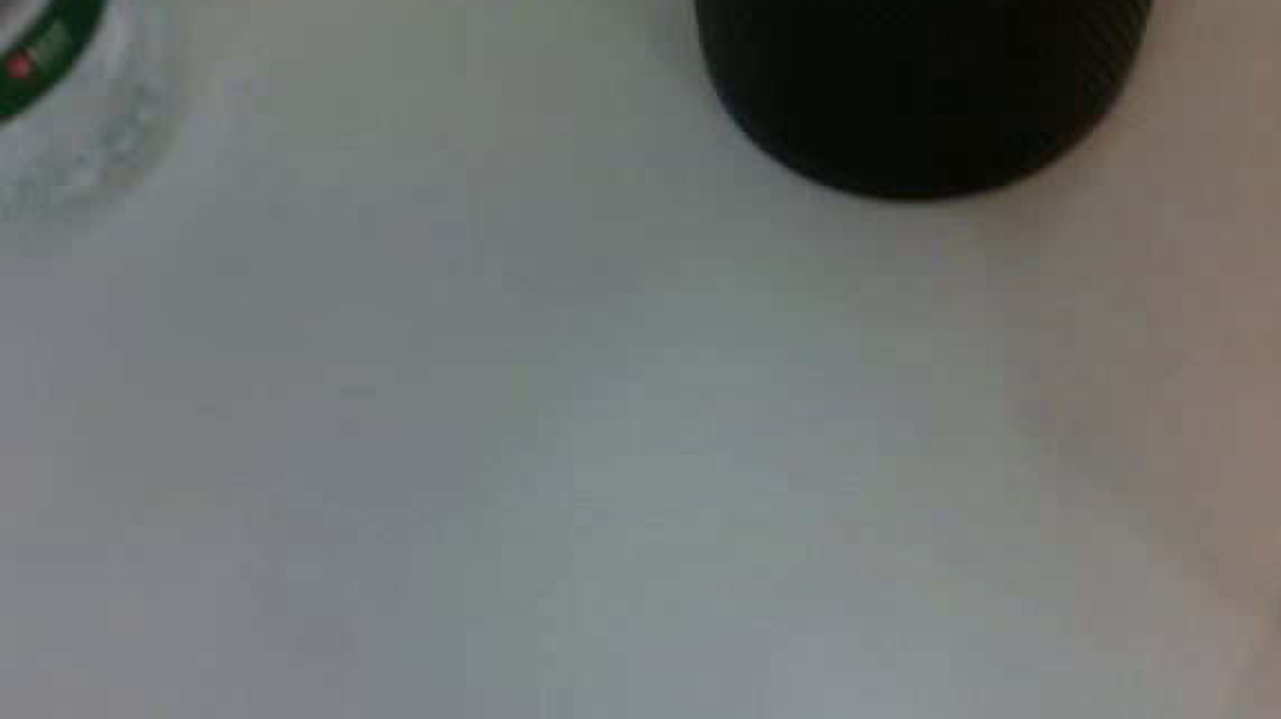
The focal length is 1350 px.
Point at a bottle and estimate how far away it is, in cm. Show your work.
Location: (899, 83)
Endpoints: (715, 85), (1123, 85)
Span in the image = 1123 - 715 = 408 px
True span: about 7.0 cm
Distance = focal length * true span / span in the image = 1350 * 7.0 / 408 = 23.2 cm
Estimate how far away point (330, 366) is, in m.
0.239
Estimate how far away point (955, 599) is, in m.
0.217
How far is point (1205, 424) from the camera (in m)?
0.223
